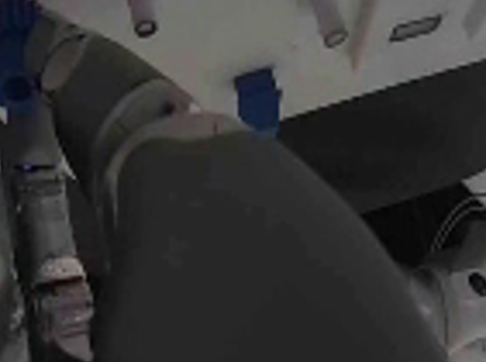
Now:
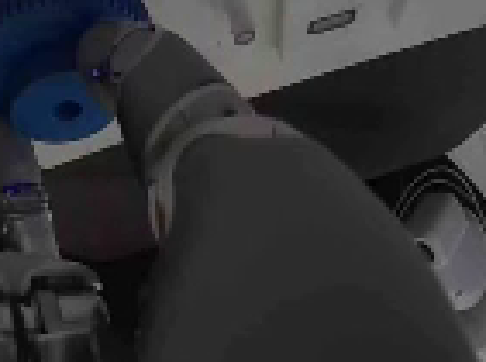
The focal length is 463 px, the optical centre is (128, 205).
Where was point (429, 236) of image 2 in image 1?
[484, 266]
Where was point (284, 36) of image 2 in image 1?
[365, 41]
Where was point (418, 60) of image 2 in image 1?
[477, 77]
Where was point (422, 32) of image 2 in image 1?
out of view
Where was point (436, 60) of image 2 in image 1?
out of view
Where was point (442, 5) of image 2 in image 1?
out of view
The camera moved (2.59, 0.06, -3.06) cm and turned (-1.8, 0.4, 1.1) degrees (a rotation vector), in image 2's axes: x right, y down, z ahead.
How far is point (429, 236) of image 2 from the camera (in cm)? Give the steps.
Match in image 1: (484, 266)
Lens distortion: too large to triangulate
Depth ~ 30.9 cm
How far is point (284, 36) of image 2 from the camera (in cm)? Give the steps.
Match in image 1: (365, 41)
Lens distortion: too large to triangulate
Depth ~ 20.9 cm
